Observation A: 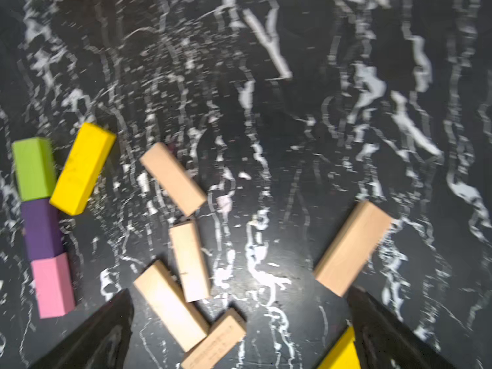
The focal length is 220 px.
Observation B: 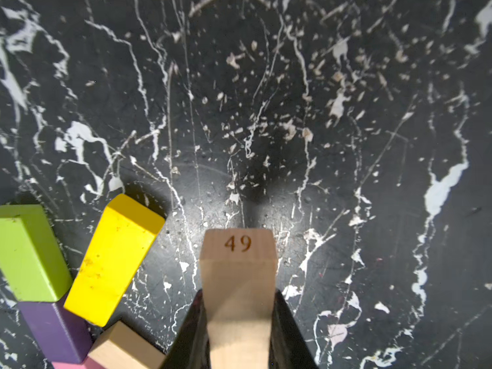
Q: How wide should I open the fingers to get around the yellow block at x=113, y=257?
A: 2.9 cm
